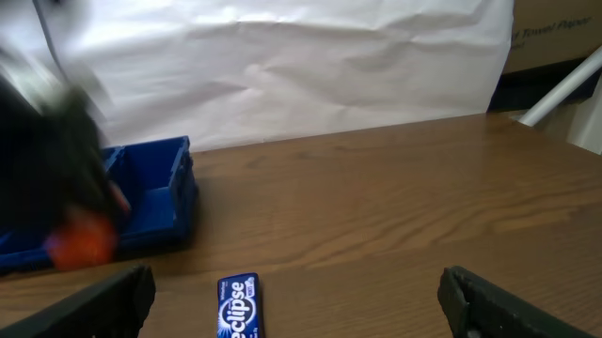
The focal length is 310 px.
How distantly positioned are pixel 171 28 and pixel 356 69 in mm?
324

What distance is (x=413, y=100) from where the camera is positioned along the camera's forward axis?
0.64 m

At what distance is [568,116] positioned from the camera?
0.83 m

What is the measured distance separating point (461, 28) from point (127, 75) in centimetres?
60.2

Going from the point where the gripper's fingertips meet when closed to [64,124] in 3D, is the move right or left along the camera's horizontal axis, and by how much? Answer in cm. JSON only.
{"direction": "left", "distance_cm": 15.6}

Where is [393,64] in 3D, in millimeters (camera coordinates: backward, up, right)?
(-586, 206, 180)

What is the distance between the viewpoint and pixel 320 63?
0.56 metres

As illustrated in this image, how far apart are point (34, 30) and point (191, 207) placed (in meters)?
0.37

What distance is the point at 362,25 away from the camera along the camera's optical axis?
0.54 metres

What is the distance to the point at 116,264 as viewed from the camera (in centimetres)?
35.3

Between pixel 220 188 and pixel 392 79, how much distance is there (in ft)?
1.27

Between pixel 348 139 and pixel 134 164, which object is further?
pixel 348 139

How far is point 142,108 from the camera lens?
0.54 metres

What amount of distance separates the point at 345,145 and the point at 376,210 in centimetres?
21.0

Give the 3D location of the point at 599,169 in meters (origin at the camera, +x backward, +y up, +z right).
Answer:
(-0.451, 0.004, 0.442)

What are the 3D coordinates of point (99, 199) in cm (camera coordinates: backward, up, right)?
(-25.2, -2.3, -16.5)

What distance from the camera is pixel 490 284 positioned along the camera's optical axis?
80mm

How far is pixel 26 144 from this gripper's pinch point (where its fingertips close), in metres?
0.19

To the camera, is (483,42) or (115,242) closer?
(115,242)

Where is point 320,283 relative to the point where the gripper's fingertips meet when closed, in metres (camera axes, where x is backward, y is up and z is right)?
(-0.209, -0.081, 0.021)

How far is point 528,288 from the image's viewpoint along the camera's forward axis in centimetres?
28.4

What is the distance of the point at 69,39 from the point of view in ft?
1.56

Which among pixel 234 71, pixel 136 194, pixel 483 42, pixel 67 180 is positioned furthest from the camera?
pixel 483 42

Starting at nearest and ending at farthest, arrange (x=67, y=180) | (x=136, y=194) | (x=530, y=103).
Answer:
1. (x=67, y=180)
2. (x=136, y=194)
3. (x=530, y=103)

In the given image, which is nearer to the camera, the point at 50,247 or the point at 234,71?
the point at 50,247

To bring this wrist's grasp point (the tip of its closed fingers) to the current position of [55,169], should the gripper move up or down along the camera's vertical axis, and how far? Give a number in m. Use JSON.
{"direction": "up", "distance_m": 0.032}

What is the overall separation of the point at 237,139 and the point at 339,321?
421 millimetres
